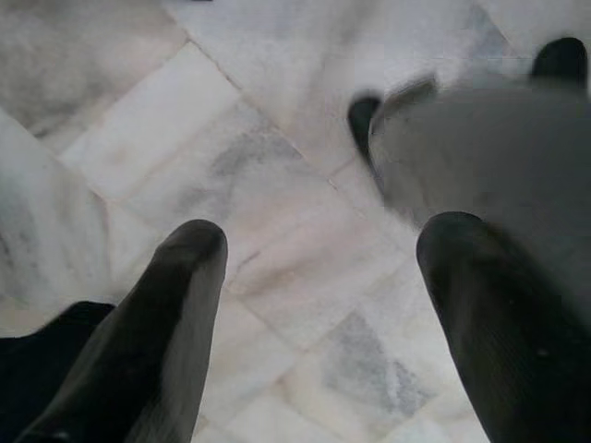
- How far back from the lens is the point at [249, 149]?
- Roughly 57.3 cm.
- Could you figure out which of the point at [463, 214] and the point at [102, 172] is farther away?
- The point at [102, 172].
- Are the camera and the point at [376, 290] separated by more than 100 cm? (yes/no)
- No.
